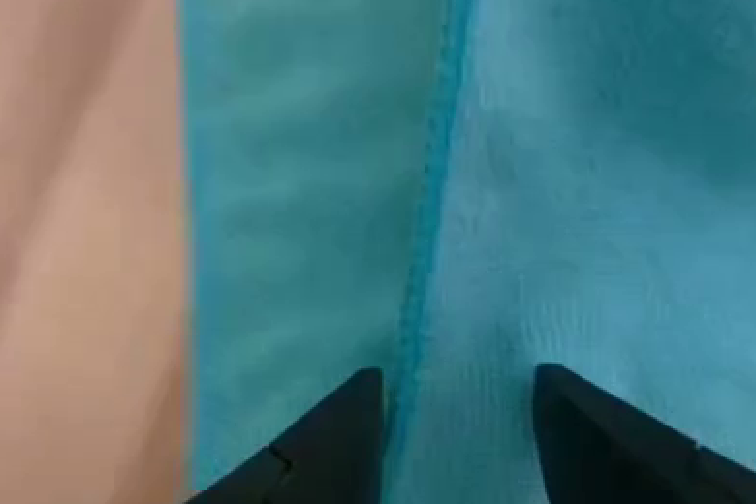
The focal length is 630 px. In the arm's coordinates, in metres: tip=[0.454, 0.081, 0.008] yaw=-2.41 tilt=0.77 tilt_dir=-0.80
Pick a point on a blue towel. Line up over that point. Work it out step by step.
Blue towel: pixel (679, 220)
Going straight down, the gripper lands at: (454, 403)
Gap right in the image ~ 0.048 m
Gap up in the image ~ 0.038 m
Image right, in the arm's axes = (cos(yaw), sin(yaw)) = (cos(-2.41), sin(-2.41)) = (-0.744, -0.668)
Image up, in the arm's axes = (-sin(yaw), cos(yaw)) = (0.668, -0.744)
Move = gap right * image right + gap up * image up = 0.048 * (-0.744, -0.668) + 0.038 * (0.668, -0.744) = (-0.010, -0.060) m
New position = tip + move = (0.454, 0.081) + (-0.010, -0.060) = (0.444, 0.021) m
Length of the move = sqrt((-0.010)**2 + (-0.060)**2) = 0.061 m
Lined up already (within 0.02 m)? 0.061 >= 0.02, so no
